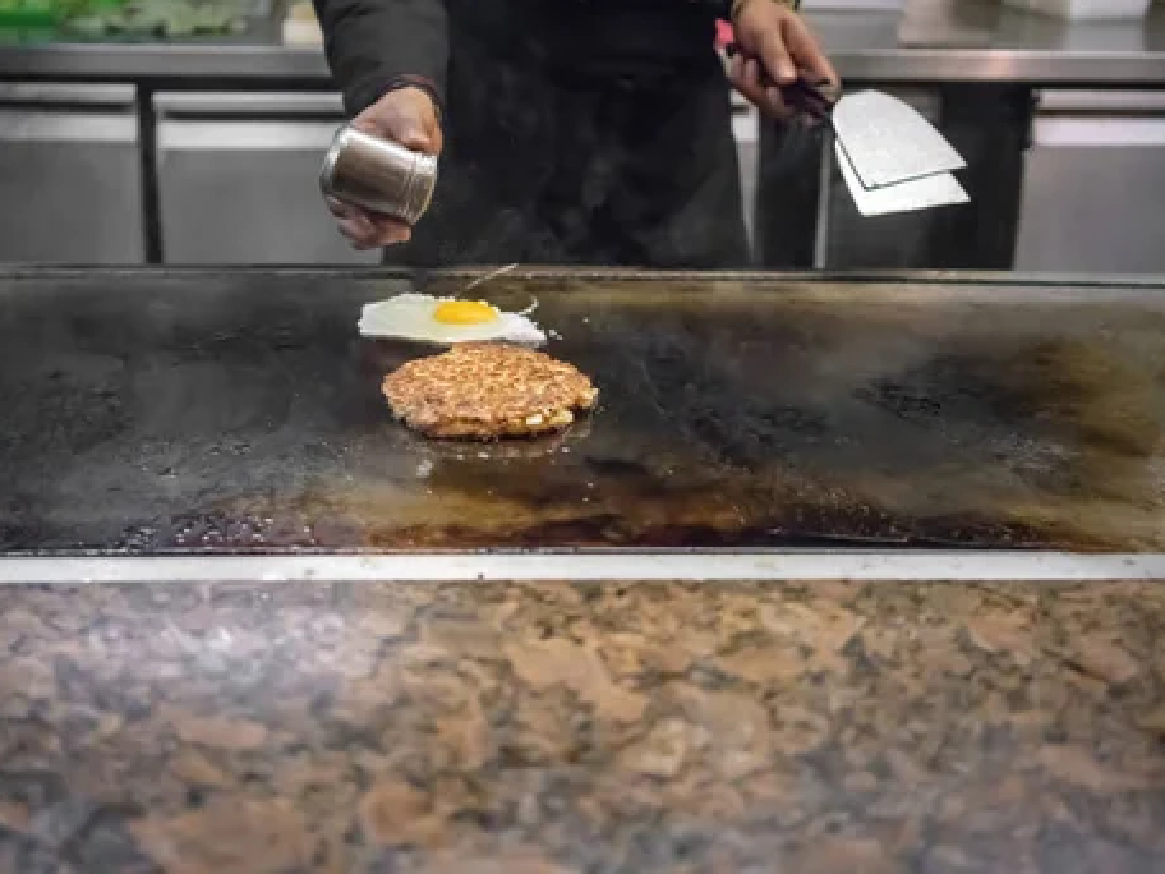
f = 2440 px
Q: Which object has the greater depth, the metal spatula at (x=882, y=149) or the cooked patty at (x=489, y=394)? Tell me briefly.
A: The metal spatula is farther.
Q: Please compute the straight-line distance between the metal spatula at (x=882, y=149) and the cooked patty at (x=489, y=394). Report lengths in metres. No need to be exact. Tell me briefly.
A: My estimate is 0.5 metres.
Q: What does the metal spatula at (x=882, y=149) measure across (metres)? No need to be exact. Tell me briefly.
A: Around 0.1 metres, I'd say.
